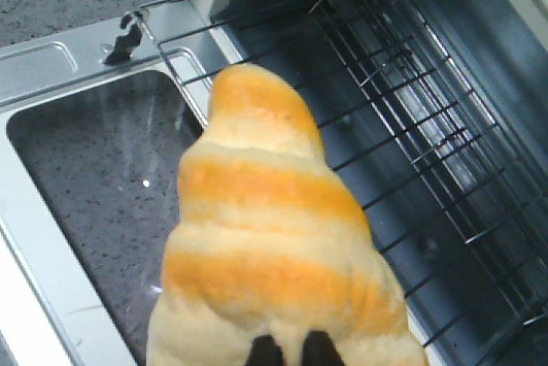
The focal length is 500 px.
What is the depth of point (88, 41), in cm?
26.3
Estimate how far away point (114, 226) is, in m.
0.273
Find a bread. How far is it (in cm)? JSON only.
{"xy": [269, 253], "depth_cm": 11.6}
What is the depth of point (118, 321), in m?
0.256
